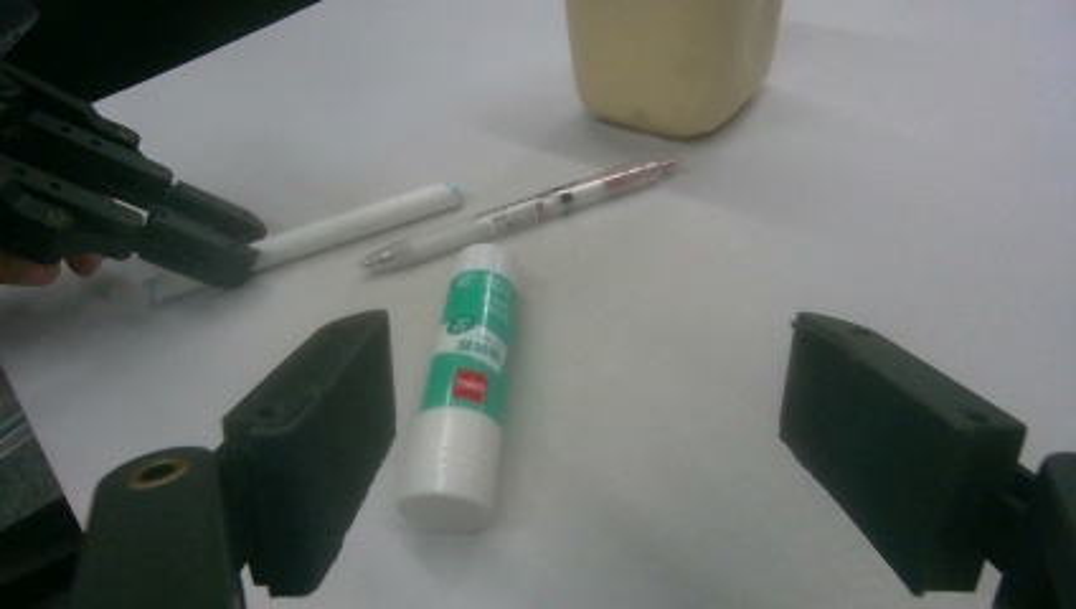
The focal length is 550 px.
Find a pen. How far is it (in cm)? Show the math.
Pixel: (625, 178)
Edge pixels: (367, 267), (677, 161)
Size in pixels = √((677 - 367)² + (267 - 161)²) = 328 px
Actual size ≈ 14.5 cm
Depth = focal length · actual size / size in pixels = 550 · 14.5 / 328 = 24.3 cm
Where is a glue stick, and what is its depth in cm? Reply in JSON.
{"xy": [450, 460], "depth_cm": 14.3}
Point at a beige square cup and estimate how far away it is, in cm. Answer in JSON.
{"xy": [671, 57], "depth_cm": 23.6}
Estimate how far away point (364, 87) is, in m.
0.368
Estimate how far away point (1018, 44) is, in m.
0.287
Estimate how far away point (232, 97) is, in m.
0.387
